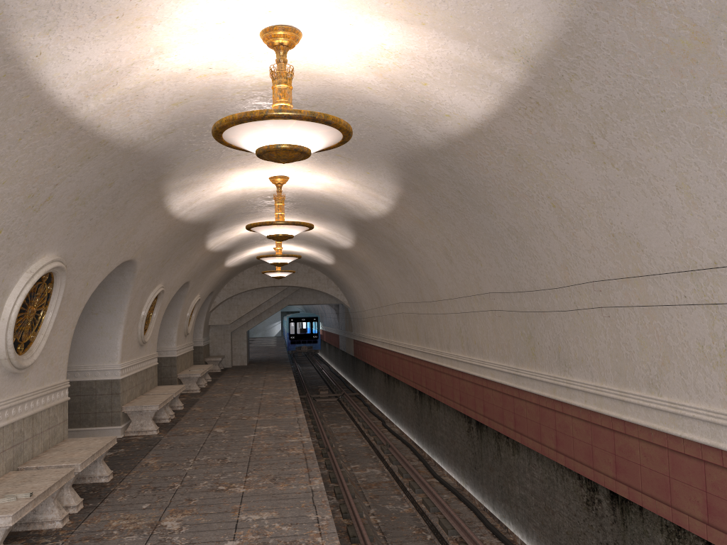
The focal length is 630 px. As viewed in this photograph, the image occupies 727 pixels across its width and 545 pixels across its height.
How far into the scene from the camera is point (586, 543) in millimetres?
6365

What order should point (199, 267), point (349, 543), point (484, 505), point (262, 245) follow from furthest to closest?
1. point (262, 245)
2. point (199, 267)
3. point (484, 505)
4. point (349, 543)

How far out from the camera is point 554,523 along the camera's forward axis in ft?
23.3

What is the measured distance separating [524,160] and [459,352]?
540 centimetres

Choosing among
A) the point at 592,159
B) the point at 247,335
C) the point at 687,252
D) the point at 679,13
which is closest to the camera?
the point at 679,13

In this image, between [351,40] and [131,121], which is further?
[131,121]

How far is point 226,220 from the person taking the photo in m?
12.0

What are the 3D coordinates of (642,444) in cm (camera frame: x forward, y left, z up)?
(516, -229, -141)

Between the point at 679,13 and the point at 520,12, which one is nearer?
the point at 679,13

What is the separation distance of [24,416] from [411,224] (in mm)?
5625

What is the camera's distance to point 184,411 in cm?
1325

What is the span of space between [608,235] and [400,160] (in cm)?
286

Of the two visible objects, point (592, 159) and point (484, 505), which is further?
point (484, 505)

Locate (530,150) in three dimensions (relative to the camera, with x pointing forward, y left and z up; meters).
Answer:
(5.12, -1.36, 1.00)

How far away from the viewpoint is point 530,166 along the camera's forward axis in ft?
17.5

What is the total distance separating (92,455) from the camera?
22.7ft

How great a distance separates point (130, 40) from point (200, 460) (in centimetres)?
613

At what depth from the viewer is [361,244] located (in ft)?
44.6

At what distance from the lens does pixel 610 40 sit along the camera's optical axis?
11.4 ft

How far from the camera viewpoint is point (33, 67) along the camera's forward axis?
385 cm

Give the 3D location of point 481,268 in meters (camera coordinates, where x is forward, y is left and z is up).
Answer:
(8.12, -1.53, 0.05)

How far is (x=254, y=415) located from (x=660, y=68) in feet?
34.7

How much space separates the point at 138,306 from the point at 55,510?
18.6 ft
